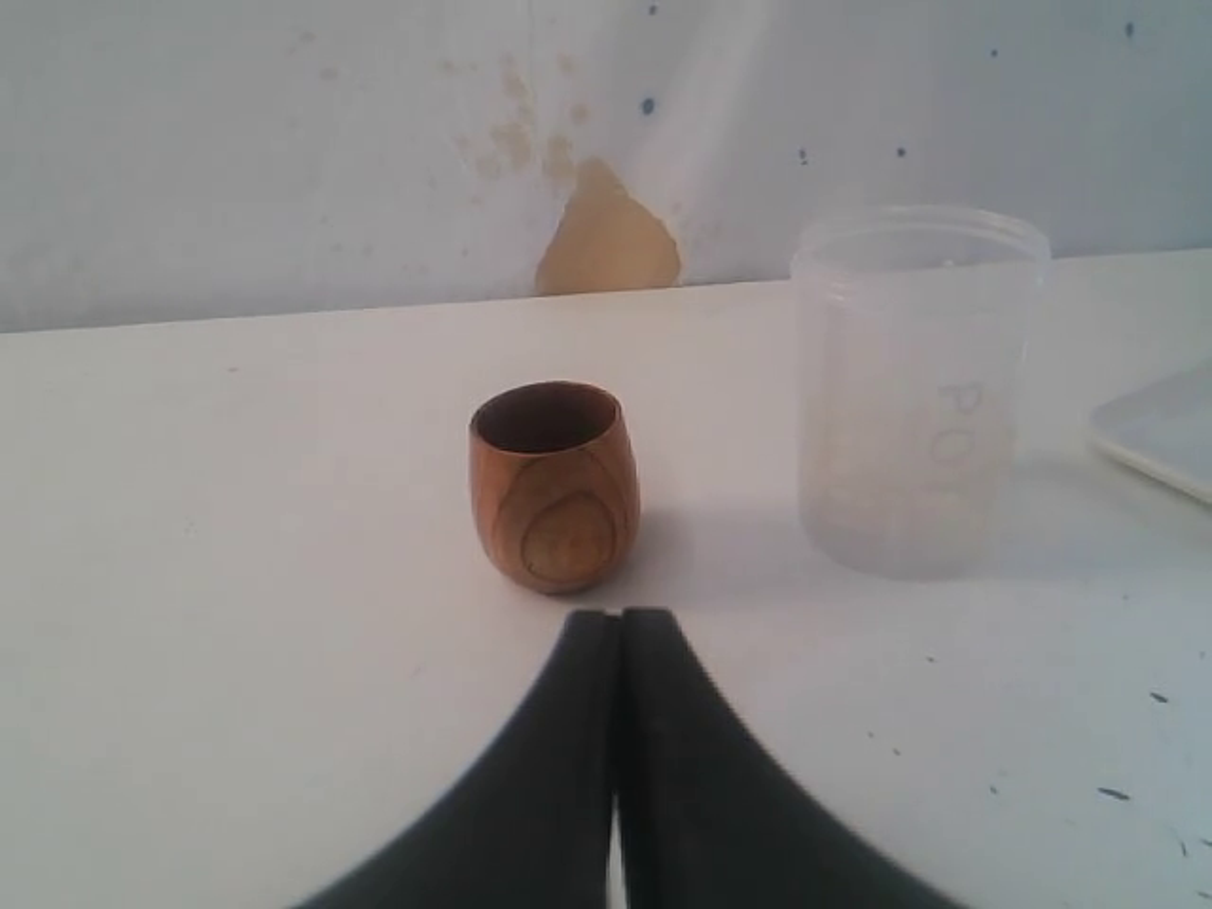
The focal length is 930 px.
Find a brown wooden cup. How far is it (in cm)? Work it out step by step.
Location: (552, 485)
Edges: (539, 383), (569, 593)
Apparent size = √((569 − 539)² + (593 − 383)²) = 212 px
Actual size ≈ 9.3 cm
Depth = focal length × actual size ÷ apparent size = 930 × 9.3 ÷ 212 = 40.8 cm
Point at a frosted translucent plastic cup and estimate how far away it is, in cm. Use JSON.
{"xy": [917, 389], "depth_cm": 36.0}
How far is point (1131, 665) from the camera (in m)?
0.352
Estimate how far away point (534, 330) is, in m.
0.667
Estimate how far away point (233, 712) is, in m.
0.362
